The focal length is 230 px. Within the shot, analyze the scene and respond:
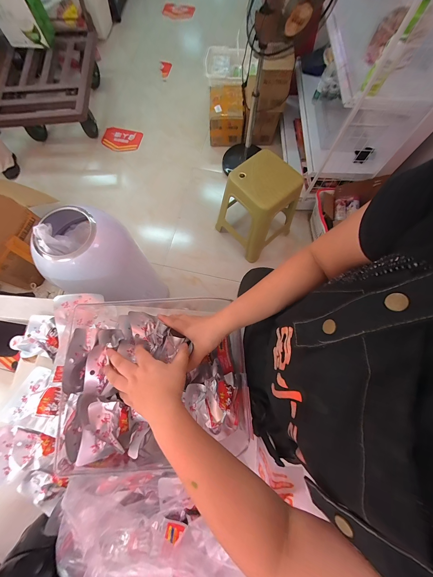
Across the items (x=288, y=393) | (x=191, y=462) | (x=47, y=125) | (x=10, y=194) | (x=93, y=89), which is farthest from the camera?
(x=93, y=89)

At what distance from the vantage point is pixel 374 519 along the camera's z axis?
6.39 inches

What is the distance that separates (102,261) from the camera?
0.702m

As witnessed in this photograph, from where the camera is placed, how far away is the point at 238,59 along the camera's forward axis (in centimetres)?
152.6

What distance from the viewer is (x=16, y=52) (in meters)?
1.528

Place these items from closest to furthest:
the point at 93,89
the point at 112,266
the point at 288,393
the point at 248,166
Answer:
the point at 288,393
the point at 112,266
the point at 248,166
the point at 93,89

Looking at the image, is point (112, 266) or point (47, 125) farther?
point (47, 125)

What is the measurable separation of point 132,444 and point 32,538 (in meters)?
0.213

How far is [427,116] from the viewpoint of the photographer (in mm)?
847

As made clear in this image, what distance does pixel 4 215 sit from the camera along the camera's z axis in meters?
1.019

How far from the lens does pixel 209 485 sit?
0.254 metres

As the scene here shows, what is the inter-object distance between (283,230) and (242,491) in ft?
4.160

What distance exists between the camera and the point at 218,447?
0.289 meters

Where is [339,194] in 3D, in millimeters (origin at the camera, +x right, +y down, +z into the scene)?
(647, -496, 1186)

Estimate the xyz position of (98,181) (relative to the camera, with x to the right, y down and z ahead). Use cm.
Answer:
(-78.7, -71.5, 150.6)

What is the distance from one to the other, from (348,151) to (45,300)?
135.1 centimetres

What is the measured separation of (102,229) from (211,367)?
0.539m

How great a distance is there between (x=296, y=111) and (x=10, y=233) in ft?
5.669

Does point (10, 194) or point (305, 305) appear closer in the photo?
point (305, 305)

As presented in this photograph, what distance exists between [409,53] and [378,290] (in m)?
0.979

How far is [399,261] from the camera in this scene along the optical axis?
0.185m

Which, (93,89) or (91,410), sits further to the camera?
(93,89)

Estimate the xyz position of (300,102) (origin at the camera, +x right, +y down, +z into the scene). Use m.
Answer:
(0.508, -1.126, 1.365)
